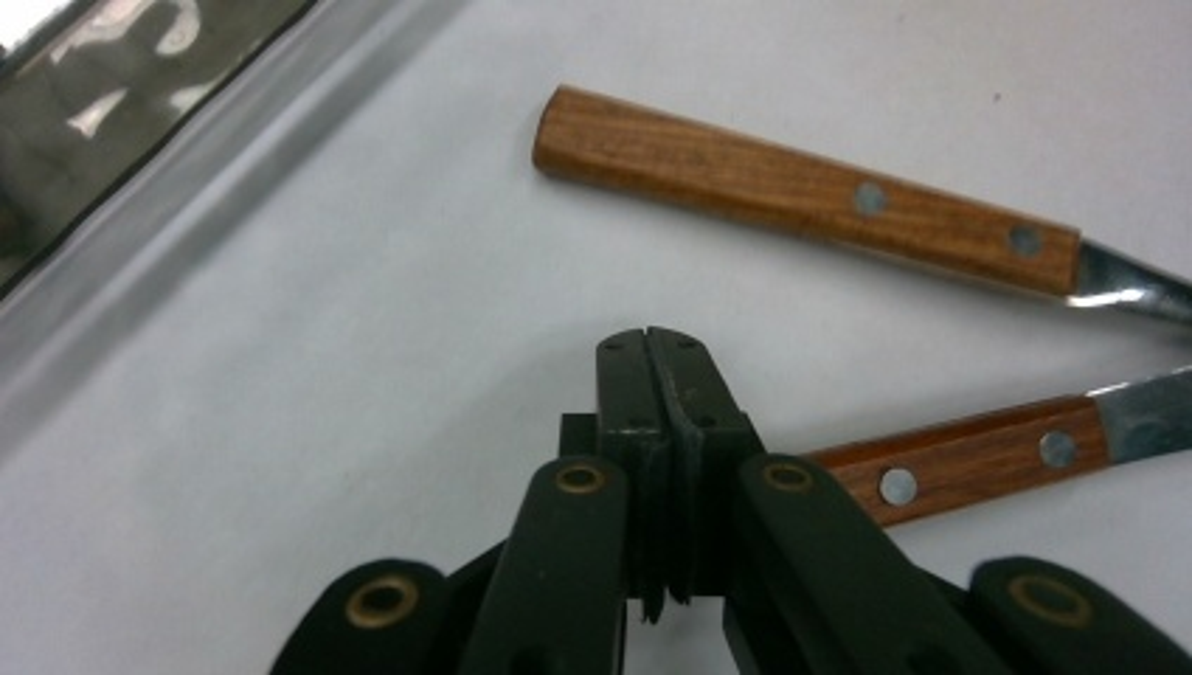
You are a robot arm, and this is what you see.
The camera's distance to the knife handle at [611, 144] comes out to 4.4 inches.
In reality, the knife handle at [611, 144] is 0.5 inches wide.
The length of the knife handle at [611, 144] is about 3.8 inches.
